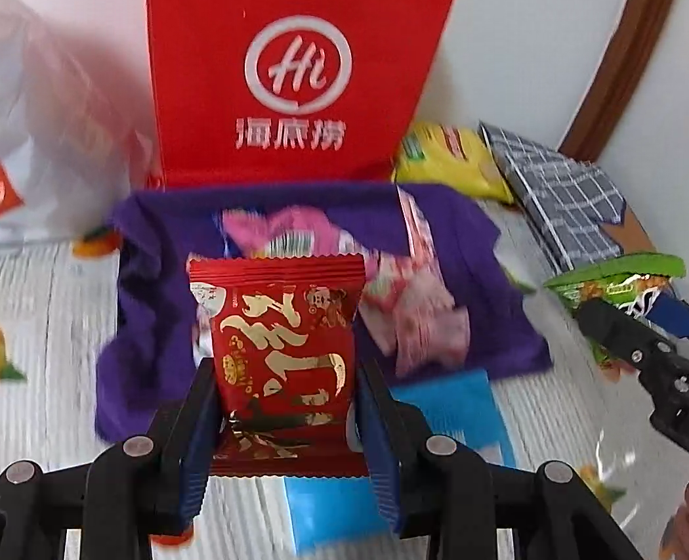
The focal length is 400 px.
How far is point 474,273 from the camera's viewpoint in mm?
382

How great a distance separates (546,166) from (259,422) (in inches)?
23.64

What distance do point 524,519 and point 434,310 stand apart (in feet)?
0.894

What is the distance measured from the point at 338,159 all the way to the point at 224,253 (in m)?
0.138

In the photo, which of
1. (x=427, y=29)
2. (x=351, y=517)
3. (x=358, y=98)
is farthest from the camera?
(x=358, y=98)

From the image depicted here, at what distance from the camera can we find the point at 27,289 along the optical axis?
0.273m

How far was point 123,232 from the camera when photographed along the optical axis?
0.955ft

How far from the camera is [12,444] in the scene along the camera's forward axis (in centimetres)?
20.1

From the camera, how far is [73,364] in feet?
0.828

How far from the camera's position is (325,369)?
0.108m

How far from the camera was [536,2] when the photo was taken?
409 mm

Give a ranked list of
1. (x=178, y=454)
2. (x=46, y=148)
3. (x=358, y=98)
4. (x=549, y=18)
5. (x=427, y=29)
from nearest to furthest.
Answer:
(x=178, y=454) < (x=46, y=148) < (x=427, y=29) < (x=358, y=98) < (x=549, y=18)

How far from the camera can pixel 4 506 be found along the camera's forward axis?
0.045 meters

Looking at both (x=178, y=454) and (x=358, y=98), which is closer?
(x=178, y=454)

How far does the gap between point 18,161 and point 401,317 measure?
31.8 centimetres

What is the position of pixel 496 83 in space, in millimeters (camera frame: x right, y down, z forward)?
(229, -278, 505)

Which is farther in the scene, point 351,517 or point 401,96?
point 401,96

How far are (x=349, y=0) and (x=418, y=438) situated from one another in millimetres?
284

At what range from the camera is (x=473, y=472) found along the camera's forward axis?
2.82 inches

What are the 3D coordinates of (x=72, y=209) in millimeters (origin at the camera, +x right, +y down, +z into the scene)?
(-226, -59, 278)

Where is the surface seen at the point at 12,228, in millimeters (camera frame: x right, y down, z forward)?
(-281, -43, 256)

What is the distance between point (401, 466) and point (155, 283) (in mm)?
279

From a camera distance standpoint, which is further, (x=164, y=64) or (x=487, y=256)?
(x=487, y=256)
